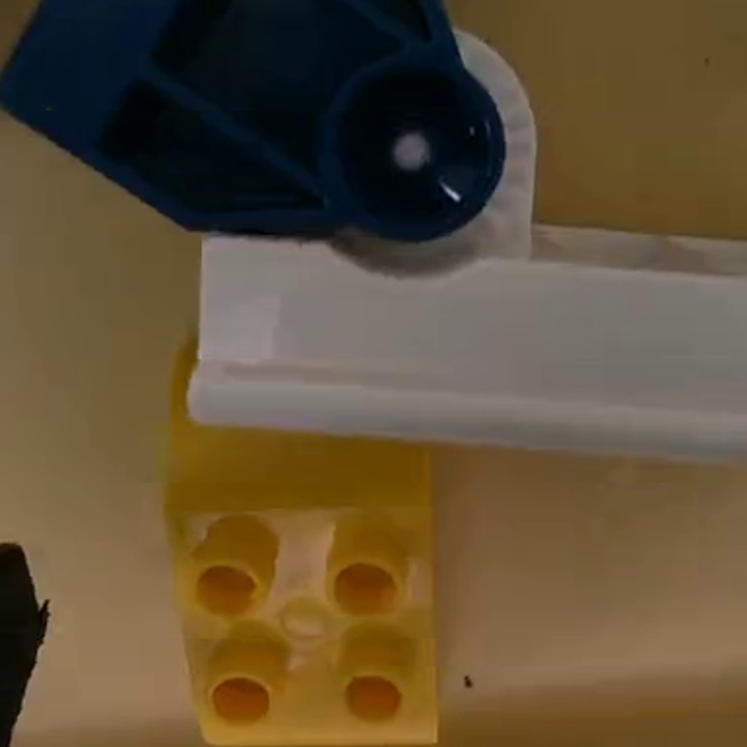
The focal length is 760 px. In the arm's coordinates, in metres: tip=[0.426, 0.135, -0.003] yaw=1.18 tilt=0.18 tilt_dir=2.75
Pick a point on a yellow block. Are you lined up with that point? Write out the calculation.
Yellow block: at (307, 617)
Where the gripper would land: (408, 579)
Gap right in the picture ~ -0.013 m
Gap up in the picture ~ -0.005 m
Picture right, in the arm's axes = (cos(yaw), sin(yaw)) = (cos(1.18), sin(1.18)) = (0.381, 0.925)
Picture up, in the arm's axes = (-sin(yaw), cos(yaw)) = (-0.925, 0.381)
Move = gap right * picture right + gap up * picture up = -0.013 * (0.381, 0.925) + (-0.005) * (-0.925, 0.381) = (0.000, -0.014) m
New position = tip + move = (0.426, 0.135) + (0.000, -0.014) = (0.426, 0.121) m
Distance to move = sqrt(0.000**2 + (-0.014)**2) = 0.014 m
Lined up (within 0.02 m)? 0.014 < 0.02, so yes
